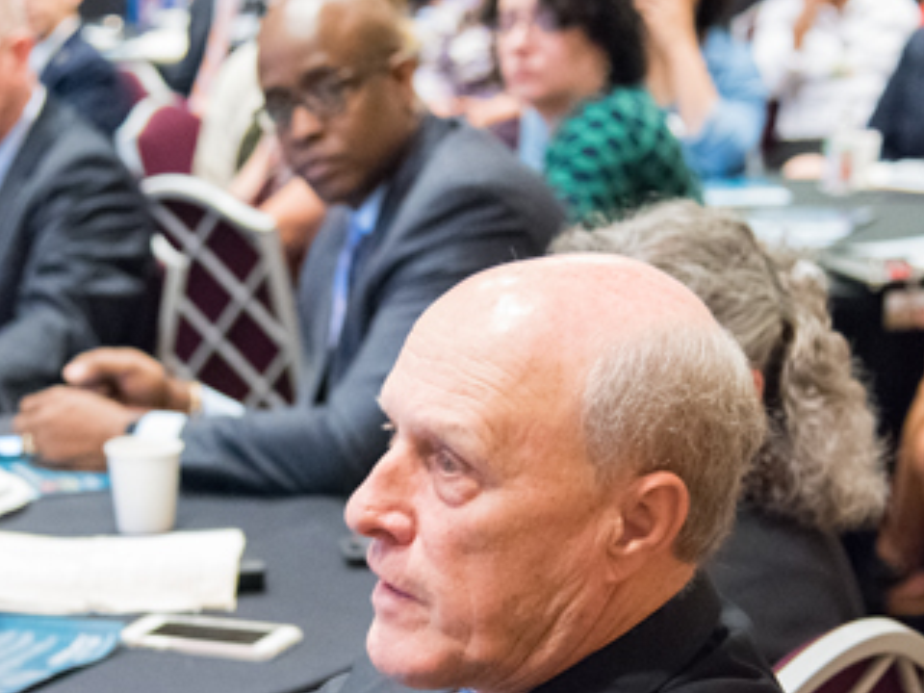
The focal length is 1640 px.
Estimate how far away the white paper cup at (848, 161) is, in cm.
490.6
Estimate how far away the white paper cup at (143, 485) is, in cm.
201.4
